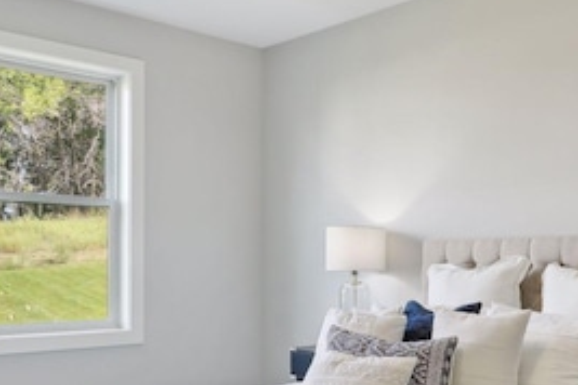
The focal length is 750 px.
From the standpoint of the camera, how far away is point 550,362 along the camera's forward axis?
263cm

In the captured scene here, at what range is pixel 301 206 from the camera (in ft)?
17.1

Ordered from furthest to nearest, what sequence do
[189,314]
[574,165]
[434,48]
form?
[189,314]
[434,48]
[574,165]

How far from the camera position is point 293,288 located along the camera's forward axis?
5216 millimetres

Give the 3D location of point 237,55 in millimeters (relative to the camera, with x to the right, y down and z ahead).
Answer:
(-333, -929, 5511)

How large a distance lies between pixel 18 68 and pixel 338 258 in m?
2.15

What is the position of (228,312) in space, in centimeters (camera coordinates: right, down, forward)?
(-41, 84, 529)

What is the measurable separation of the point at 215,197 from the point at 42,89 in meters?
1.23

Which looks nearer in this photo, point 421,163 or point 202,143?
point 421,163

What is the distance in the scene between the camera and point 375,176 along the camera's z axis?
465 centimetres

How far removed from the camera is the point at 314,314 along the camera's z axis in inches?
197

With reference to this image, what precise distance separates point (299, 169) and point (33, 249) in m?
1.73

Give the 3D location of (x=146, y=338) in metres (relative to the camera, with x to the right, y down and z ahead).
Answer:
(-0.90, 0.94, 4.91)

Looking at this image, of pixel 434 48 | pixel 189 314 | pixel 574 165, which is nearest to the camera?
pixel 574 165

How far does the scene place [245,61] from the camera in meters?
5.55

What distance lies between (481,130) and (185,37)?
2201mm

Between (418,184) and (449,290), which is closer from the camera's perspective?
(449,290)

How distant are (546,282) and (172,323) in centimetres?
264

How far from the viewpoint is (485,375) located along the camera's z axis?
2618mm

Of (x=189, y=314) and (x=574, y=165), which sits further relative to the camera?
(x=189, y=314)

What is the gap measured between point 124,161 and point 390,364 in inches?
112

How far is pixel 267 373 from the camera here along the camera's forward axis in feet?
17.6

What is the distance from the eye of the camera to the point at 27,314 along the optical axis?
15.2 feet
